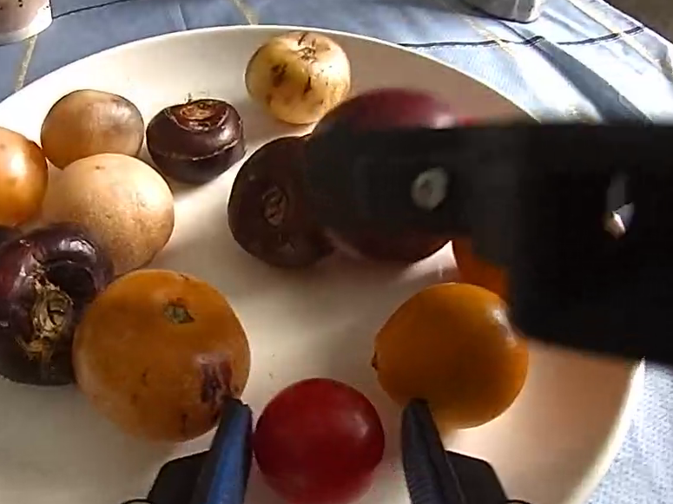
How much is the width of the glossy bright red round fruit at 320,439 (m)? 0.027 meters
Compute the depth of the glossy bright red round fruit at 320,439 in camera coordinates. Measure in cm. 10.7 centimeters
